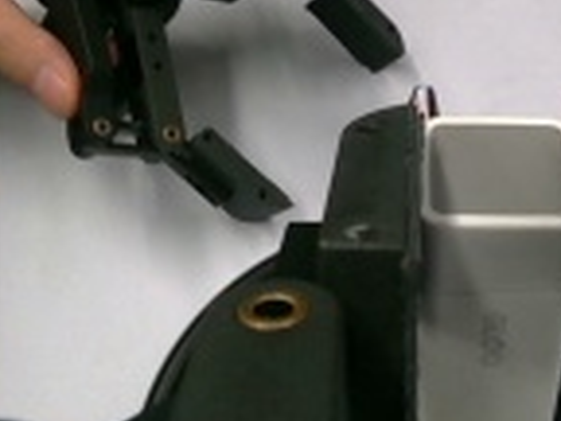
Estimate the distance from the camera to the surface at <539, 60>. Give it in cm. A rough figure will do. Answer in a sentence.
=> In this image, the depth of the surface at <539, 60> is roughly 33 centimeters.
Range to the pale square tube at <492, 290> in cm? A rough figure will do. Answer in a sentence.
=> The estimated depth of the pale square tube at <492, 290> from the camera is 10 centimeters.
Tell me the distance from the viewpoint to the surface at <399, 95>. Give it in cm. A rough figure will do. Answer in a sentence.
=> From where the picture was taken, the surface at <399, 95> is about 34 centimeters away.
I'd like the distance from the camera to the surface at <200, 204>. Give it in cm. A rough figure will do. Answer in a sentence.
=> In this image, the depth of the surface at <200, 204> is roughly 32 centimeters.
Depth of the surface at <414, 44> from the viewer in cm? A rough figure will do. Answer in a sentence.
=> From where the picture was taken, the surface at <414, 44> is about 35 centimeters away.
Of the surface at <508, 138> and the surface at <259, 126>, which sits deeper in the scene? Answer in a sentence.
=> Between the surface at <508, 138> and the surface at <259, 126>, the object deeper in the scene is the surface at <259, 126>.
